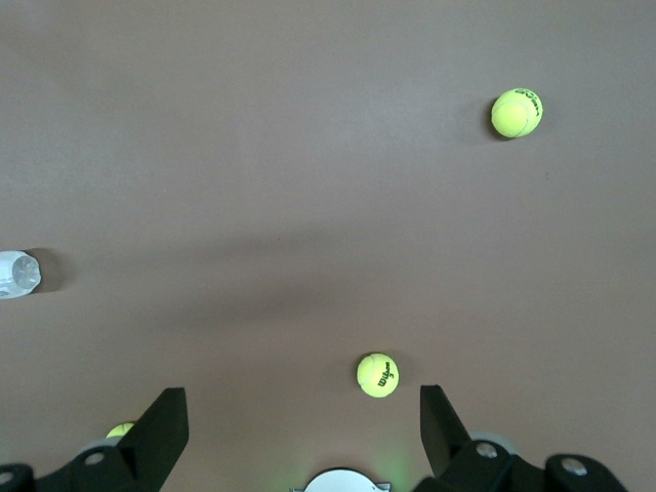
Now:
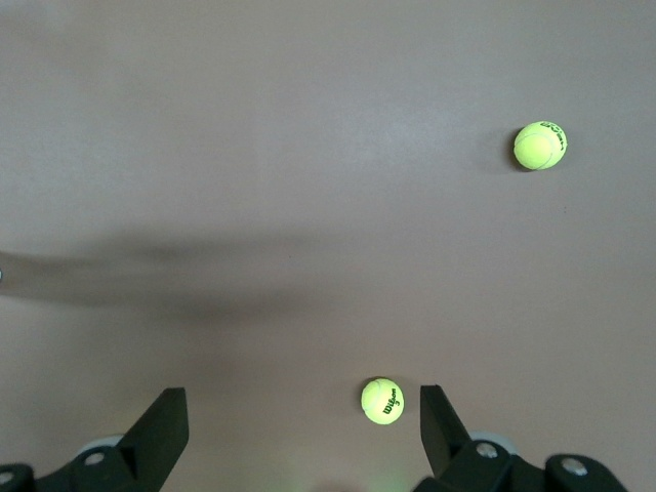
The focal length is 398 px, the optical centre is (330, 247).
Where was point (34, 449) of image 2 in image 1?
[48, 440]
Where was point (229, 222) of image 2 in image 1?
[217, 210]
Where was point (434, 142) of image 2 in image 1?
[412, 117]
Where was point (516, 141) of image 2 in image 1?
[492, 111]
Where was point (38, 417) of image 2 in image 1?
[49, 409]
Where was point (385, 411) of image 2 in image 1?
[380, 384]
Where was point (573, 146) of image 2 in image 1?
[549, 110]
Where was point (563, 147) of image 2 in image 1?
[538, 112]
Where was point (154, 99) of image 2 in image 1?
[135, 93]
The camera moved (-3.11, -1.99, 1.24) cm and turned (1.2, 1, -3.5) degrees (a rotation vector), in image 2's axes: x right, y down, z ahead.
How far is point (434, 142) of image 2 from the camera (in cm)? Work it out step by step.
In image 1: (412, 117)
Lens distortion: small
Without the rotation = (412, 117) rotated by (-1.2, -1, 3.5) degrees = (412, 132)
Disparity in x = 412 - 434 = -22 px
Pixels from centre = 412 - 330 = 82 px
Depth = (focal length · move right - pixels from centre · move ahead) / disparity = (398 · (-3.11) - 82 · 1.24) / (-22) = (-1237.78 - 101.68) / (-22) = -1339.46 / (-22) = 60.9 cm
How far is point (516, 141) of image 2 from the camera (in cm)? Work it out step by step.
In image 1: (492, 111)
Lens distortion: small
Without the rotation = (492, 111) rotated by (-1.2, -1, 3.5) degrees = (491, 131)
Disparity in x = 491 - 516 = -25 px
Pixels from centre = 491 - 330 = 161 px
Depth = (focal length · move right - pixels from centre · move ahead) / disparity = (398 · (-3.11) - 161 · 1.24) / (-25) = (-1237.78 - 199.64) / (-25) = -1437.42 / (-25) = 57.5 cm
